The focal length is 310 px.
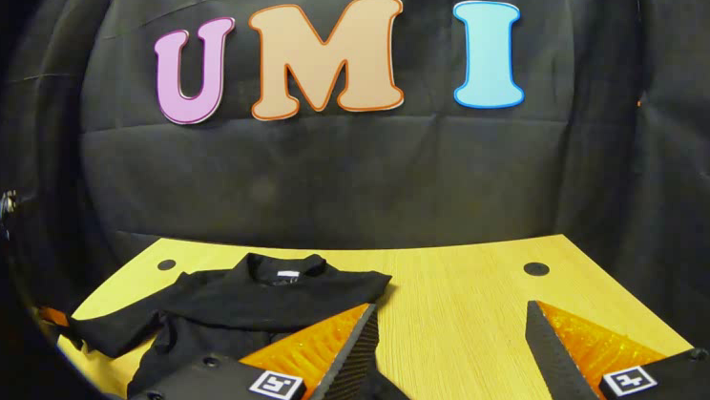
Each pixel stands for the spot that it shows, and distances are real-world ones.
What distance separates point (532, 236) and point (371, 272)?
44.1 centimetres

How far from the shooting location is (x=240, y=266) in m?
0.577

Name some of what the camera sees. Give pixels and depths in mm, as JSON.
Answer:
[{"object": "wooden table", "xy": [461, 336], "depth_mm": 371}, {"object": "garment", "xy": [261, 317], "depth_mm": 437}]

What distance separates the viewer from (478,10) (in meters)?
0.558

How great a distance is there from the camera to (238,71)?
0.664m

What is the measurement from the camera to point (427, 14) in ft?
1.891

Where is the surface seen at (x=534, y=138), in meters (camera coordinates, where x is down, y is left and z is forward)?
(-0.164, -0.406, 0.625)

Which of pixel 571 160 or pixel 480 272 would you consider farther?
pixel 571 160

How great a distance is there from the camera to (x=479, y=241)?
0.711 meters

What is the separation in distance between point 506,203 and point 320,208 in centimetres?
44.0

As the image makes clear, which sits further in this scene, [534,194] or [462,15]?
[534,194]

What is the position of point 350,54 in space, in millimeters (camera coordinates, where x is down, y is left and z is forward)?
(-351, 27, 619)

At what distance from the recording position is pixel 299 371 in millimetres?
91

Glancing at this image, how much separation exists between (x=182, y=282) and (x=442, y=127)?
649 millimetres

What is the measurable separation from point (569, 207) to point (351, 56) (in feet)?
2.243

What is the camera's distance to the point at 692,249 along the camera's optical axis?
45.2cm

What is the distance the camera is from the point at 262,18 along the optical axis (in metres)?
0.609
